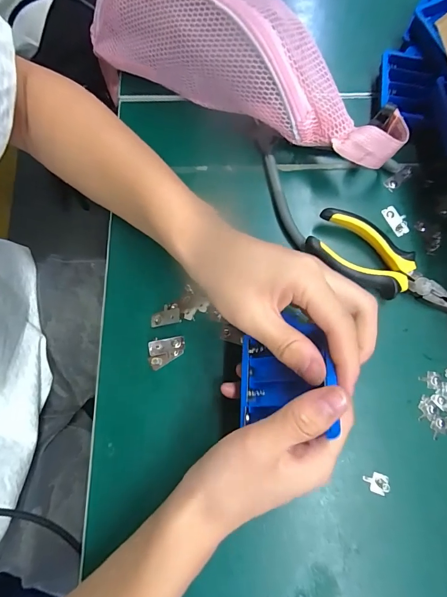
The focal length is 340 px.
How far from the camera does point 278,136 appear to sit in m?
0.319

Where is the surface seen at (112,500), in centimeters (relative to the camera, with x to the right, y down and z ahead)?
(-8.5, 15.5, 26.4)

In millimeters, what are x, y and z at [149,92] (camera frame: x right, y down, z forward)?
(-73, -204, 347)

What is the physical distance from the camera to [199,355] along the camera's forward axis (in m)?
0.293

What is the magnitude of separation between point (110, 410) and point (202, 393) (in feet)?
0.254

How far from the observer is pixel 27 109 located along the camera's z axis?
29.0 centimetres

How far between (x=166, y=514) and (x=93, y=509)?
0.088m

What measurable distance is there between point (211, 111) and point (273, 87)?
0.261ft

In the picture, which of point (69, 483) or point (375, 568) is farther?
point (69, 483)

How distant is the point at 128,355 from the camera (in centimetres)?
29.7

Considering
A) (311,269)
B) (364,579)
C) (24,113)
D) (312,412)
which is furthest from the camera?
(24,113)

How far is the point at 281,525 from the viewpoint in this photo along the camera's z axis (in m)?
0.255

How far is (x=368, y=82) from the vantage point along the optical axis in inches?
13.71

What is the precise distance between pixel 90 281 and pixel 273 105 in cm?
28.0

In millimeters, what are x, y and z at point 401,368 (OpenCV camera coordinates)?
(152, 59, 280)

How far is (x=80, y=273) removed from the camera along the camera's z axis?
1.413 feet

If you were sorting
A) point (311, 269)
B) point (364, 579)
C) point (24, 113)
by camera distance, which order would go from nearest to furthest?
point (311, 269), point (364, 579), point (24, 113)

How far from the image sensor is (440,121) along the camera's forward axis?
30.1 centimetres

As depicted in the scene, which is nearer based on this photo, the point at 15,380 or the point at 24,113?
the point at 24,113

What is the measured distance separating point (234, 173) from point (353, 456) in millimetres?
271

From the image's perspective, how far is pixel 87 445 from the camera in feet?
1.450

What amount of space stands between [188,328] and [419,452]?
213 millimetres

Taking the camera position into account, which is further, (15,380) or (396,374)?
(15,380)
